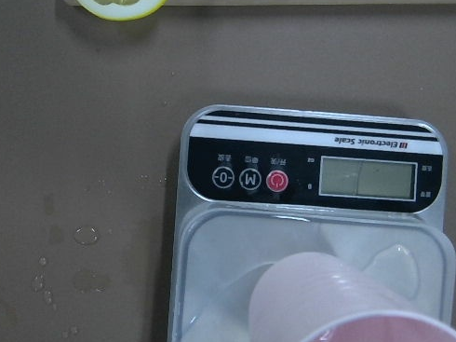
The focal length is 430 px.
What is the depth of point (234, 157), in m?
0.23
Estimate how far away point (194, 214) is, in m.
0.22
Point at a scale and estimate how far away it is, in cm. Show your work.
Location: (278, 184)
Edge pixels: (175, 238), (454, 257)
Span in pixels = sqrt((454 - 175)^2 + (257 - 238)^2) = 280 px
Physical span: about 14.5 cm
Depth = focal length * physical span / span in pixels = 430 * 14.5 / 280 = 22.3 cm
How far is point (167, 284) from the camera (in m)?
0.25
